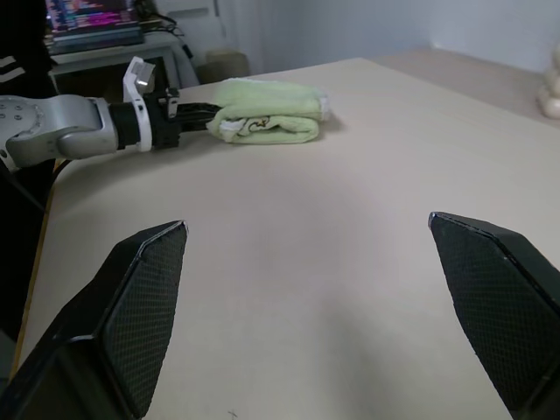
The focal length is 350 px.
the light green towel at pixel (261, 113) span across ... 13 centimeters
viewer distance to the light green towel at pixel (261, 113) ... 42 centimeters
